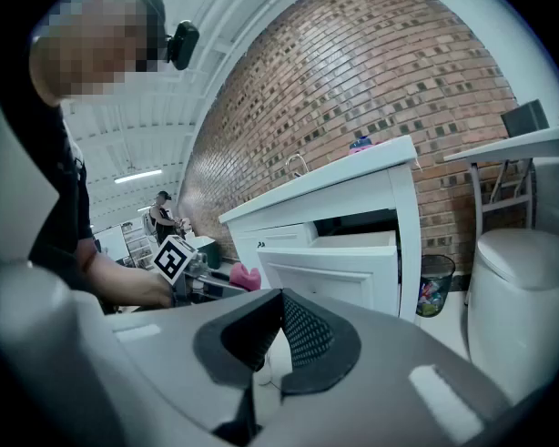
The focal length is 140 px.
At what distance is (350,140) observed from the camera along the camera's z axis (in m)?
0.65

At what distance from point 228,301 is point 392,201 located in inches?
14.43

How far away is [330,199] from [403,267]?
0.891 feet

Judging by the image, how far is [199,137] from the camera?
6.701 feet

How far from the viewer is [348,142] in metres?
0.66

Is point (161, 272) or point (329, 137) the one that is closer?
point (161, 272)

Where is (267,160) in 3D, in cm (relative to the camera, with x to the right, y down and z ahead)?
(-10.8, -54.6, 113.1)

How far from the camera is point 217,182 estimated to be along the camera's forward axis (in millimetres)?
1939

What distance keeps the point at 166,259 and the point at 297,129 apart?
1.02 meters

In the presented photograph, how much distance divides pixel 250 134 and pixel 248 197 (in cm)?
64.9

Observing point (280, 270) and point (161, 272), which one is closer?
point (161, 272)

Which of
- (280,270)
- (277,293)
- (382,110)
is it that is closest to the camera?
(277,293)

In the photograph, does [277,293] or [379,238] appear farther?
[379,238]

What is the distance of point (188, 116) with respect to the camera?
1.92m

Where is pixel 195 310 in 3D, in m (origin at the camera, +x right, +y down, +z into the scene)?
(-0.049, 0.050, 0.064)

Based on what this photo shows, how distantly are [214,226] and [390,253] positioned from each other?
111.71 inches

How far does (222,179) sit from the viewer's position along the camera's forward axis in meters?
1.79

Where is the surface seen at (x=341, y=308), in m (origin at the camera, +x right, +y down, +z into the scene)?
(0.039, 0.053, 0.074)

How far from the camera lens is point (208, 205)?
2.48 meters

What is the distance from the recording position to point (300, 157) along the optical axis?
0.83 metres

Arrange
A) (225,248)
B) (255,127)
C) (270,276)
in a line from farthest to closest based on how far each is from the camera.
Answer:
1. (225,248)
2. (255,127)
3. (270,276)

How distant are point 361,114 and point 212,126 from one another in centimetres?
195.3

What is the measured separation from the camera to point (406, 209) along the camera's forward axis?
24.7 cm
